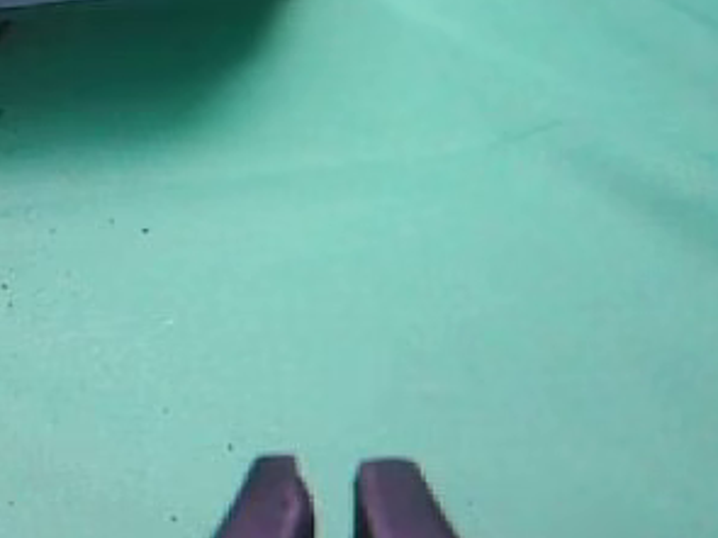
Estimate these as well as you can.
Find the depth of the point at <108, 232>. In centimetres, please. Approximately 37.7 cm.
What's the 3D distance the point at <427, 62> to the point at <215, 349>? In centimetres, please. Straight line: 15.1 cm.
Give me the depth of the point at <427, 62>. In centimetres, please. 43.2 cm.
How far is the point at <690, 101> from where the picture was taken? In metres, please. About 0.403 m.
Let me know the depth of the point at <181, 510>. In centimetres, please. Estimated at 30.1 cm.
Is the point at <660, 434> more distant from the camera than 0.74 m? no
